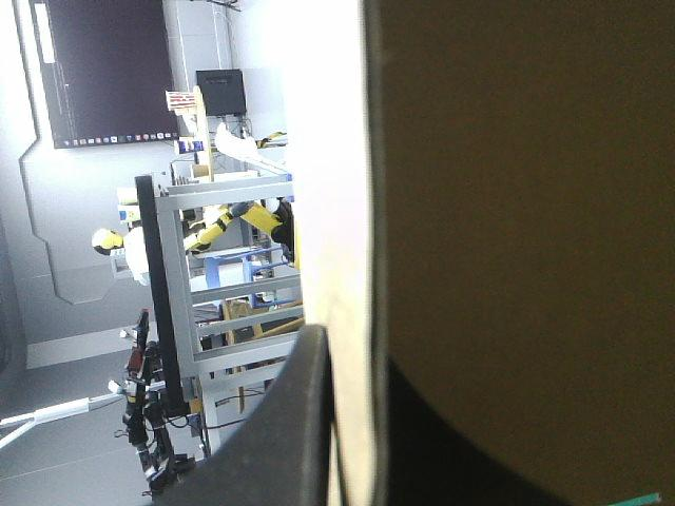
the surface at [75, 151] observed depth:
384 cm
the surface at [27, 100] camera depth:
370 cm
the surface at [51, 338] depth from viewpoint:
398 cm
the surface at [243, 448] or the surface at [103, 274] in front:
The surface at [243, 448]
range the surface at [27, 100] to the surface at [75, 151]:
45 cm
